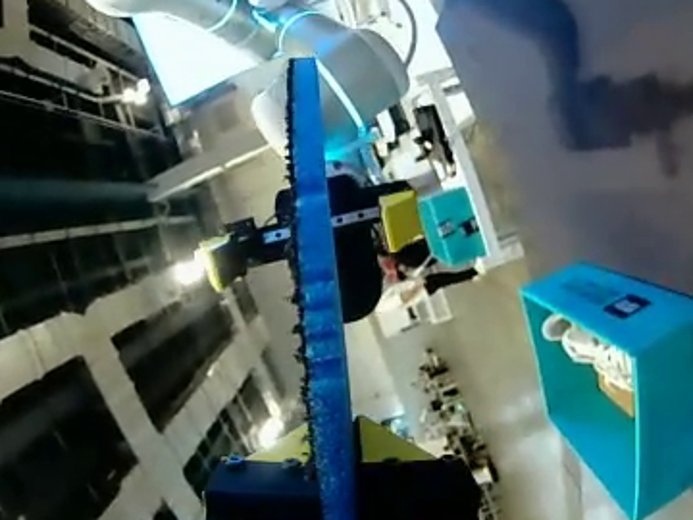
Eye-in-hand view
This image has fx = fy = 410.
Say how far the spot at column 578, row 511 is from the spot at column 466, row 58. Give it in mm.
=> 4465
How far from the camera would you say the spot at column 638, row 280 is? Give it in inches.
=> 19.5
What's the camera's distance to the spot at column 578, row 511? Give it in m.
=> 3.181
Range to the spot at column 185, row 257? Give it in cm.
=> 766.4
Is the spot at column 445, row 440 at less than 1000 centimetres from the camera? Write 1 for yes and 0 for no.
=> 1
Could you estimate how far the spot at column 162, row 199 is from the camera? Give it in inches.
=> 282.1
